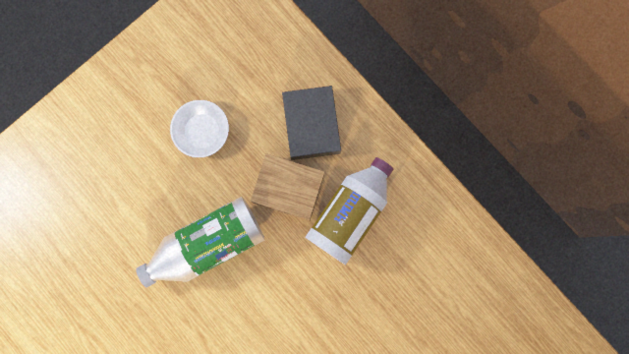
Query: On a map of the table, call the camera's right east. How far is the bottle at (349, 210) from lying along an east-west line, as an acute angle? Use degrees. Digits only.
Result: 56
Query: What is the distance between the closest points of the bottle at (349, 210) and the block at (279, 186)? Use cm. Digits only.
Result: 0.8
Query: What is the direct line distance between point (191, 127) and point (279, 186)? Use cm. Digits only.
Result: 16.1
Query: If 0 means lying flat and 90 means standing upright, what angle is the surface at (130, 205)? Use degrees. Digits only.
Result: 0
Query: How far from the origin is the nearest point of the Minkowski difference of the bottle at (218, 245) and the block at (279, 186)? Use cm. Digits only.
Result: 0.7
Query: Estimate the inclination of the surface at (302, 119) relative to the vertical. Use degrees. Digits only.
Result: 90
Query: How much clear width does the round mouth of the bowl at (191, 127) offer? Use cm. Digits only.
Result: 7.7
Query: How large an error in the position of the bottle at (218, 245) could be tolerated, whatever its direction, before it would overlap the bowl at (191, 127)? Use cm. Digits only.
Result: 7.3
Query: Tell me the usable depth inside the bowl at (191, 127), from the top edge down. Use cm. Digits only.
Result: 1.9
